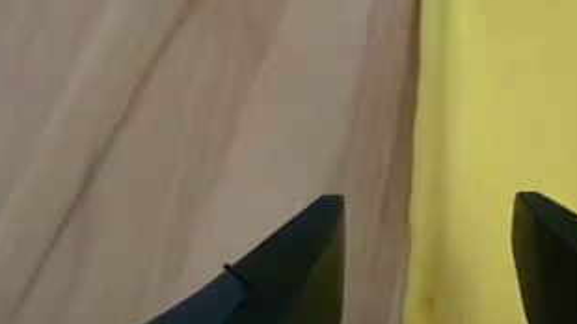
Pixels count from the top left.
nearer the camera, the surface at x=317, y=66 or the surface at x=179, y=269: the surface at x=179, y=269
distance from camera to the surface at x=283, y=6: 173 mm
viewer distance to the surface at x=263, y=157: 148 mm
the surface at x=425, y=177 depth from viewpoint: 151 mm
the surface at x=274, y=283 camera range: 72 mm
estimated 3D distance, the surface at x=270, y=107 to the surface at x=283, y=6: 35 mm
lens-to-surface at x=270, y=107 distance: 156 mm
